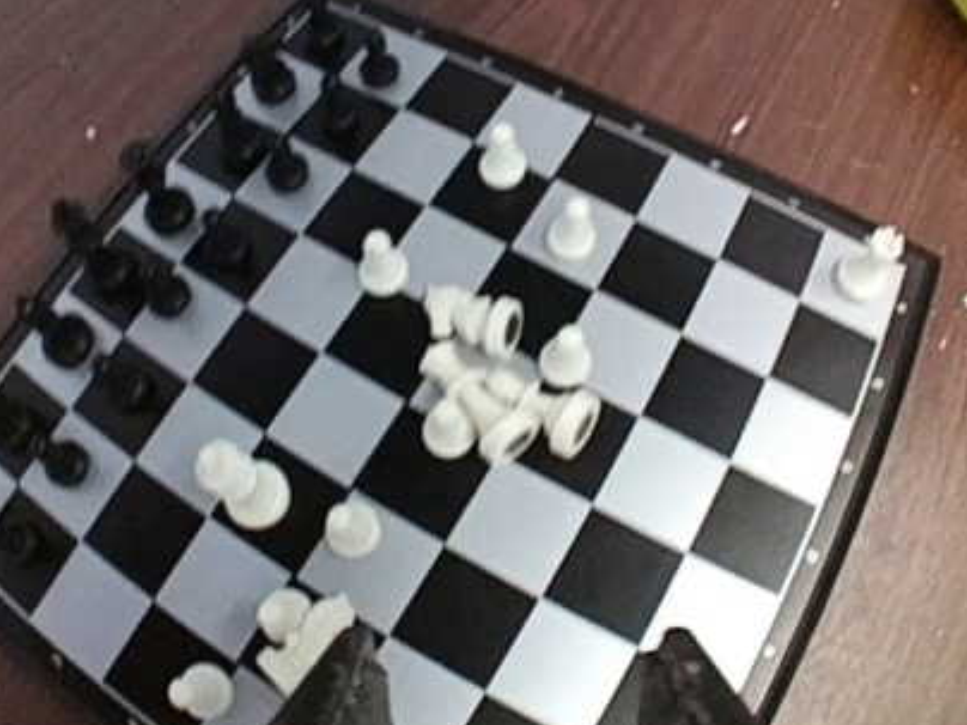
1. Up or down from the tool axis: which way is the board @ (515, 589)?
down
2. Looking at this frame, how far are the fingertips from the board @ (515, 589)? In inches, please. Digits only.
5.1
